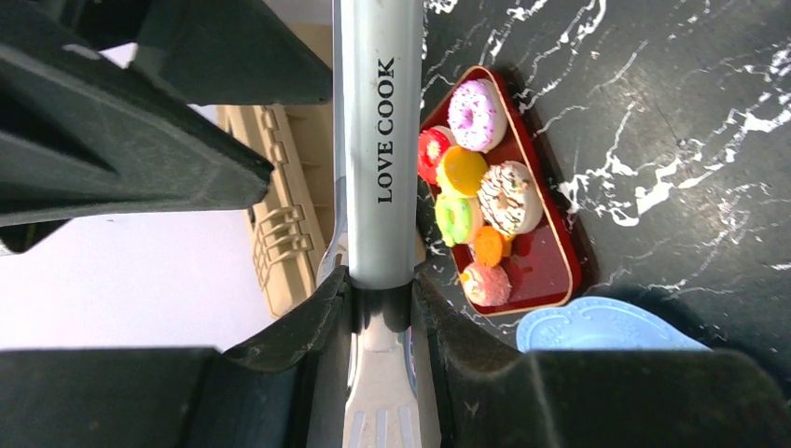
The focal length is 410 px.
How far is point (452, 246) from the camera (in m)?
0.496
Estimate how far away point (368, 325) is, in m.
0.130
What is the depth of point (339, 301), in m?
0.110
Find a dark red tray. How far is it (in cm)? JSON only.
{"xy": [542, 268], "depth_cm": 38.8}
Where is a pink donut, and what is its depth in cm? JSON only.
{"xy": [476, 112], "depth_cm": 37.9}
